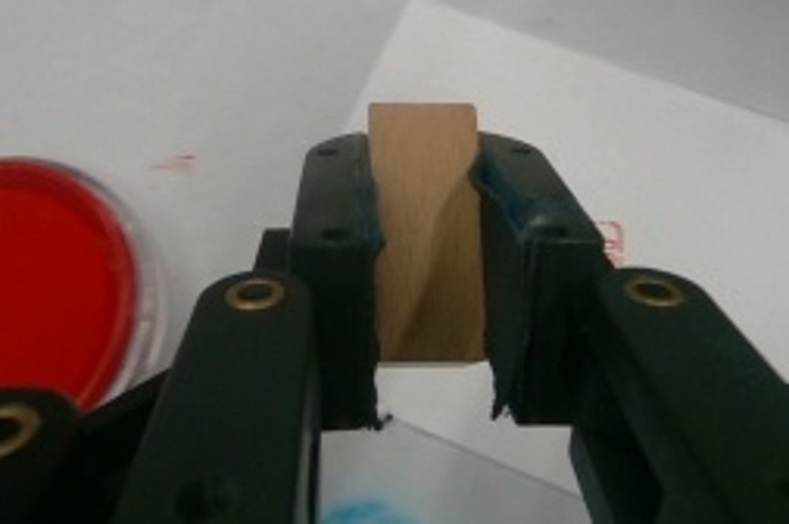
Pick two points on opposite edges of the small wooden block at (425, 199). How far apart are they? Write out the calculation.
True span ≈ 3.8 cm
Edge pixels: (421, 105), (433, 361)
Span in pixels = √((433 − 421)² + (361 − 105)²) = 256 px
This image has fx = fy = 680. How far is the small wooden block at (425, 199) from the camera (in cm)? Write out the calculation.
Distance = focal length × true span / span in pixels = 680 × 3.8 / 256 = 10.1 cm
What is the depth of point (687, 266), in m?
0.166
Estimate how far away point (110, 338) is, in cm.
15.1
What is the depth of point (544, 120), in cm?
18.1
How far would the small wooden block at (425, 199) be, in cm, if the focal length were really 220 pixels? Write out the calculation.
Distance = focal length × true span / span in pixels = 220 × 3.8 / 256 = 3.3 cm
